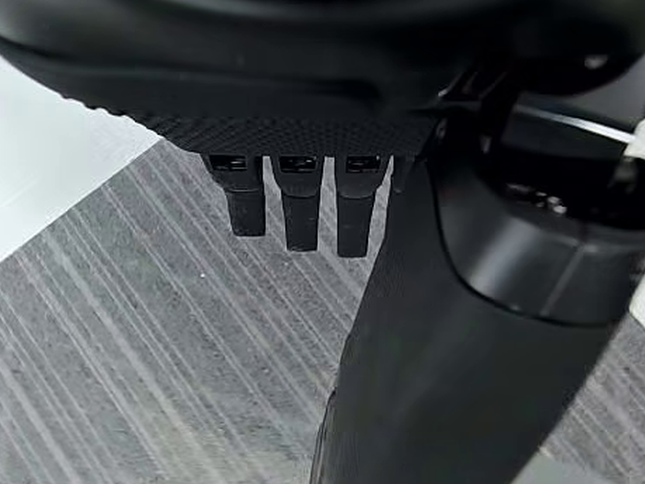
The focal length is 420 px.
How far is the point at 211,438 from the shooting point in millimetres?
571

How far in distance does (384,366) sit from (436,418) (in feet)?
0.04

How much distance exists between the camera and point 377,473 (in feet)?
0.27

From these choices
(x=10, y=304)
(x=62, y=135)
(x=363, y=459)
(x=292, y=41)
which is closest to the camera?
(x=292, y=41)

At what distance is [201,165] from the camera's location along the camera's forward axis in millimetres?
624

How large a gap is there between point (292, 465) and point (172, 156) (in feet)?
1.50

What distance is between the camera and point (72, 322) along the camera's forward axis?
0.61 meters

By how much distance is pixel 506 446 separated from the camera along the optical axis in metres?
0.07

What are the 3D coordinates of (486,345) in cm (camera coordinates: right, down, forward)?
(2.3, 1.5, 5.9)

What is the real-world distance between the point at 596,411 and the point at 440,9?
652 millimetres

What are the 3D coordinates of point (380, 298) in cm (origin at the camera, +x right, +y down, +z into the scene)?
(1.0, 1.0, 7.3)

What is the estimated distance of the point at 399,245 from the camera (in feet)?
0.22

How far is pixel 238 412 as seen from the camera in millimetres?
573

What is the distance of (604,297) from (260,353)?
56.1 centimetres

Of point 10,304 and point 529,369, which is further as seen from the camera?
point 10,304

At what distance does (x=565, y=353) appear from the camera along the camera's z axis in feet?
0.20

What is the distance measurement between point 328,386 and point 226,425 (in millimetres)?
145

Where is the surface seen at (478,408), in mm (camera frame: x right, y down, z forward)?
(25, 26, 66)

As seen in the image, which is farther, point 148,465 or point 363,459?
point 148,465

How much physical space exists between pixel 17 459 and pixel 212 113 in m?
0.72

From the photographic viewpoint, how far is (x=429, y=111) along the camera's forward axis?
2.51 inches

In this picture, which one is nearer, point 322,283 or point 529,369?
point 529,369

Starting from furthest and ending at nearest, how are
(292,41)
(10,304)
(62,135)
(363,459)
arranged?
(10,304) > (62,135) > (363,459) > (292,41)
